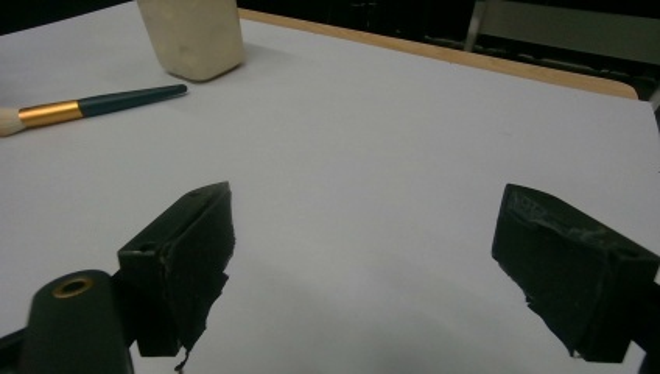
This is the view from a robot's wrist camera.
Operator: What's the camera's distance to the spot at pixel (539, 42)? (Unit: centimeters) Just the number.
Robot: 149.1
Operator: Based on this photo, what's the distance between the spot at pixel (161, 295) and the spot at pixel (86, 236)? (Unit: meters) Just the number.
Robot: 0.197
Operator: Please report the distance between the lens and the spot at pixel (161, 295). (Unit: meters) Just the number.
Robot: 0.063
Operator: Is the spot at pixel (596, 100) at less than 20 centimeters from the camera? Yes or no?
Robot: no
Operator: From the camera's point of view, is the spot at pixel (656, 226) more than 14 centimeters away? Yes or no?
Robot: yes
